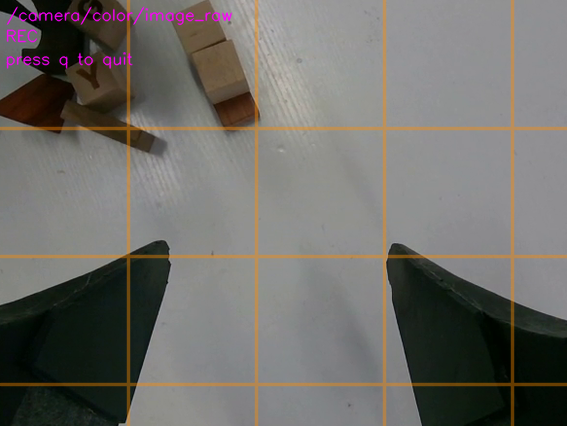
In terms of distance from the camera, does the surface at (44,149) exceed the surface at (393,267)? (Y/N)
Y
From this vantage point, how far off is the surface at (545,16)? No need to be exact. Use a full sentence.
Measured from the camera, the surface at (545,16) is 0.30 meters away.
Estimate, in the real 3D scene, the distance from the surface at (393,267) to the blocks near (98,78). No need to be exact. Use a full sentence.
The blocks near (98,78) lies at a distance from the surface at (393,267) of about 0.25 meters.
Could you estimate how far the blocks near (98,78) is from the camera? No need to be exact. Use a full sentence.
Relative to the camera, the blocks near (98,78) sits at a depth of 0.27 meters.
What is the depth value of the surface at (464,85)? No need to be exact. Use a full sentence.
The range from the camera to the surface at (464,85) is 0.30 meters.
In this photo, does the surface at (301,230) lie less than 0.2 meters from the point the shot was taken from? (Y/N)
N
